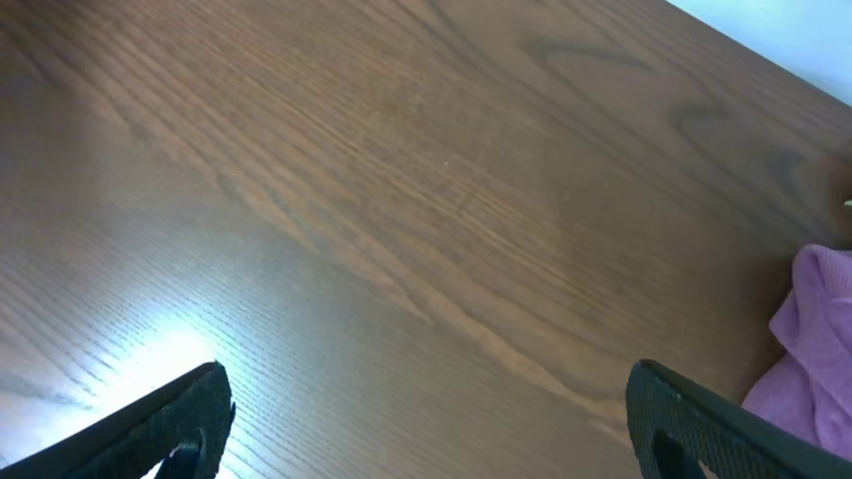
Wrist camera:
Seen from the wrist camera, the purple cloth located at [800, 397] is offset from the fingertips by 283mm to the right.
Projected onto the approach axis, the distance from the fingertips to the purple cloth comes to 173mm.
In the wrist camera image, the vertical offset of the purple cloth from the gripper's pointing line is 171mm down.
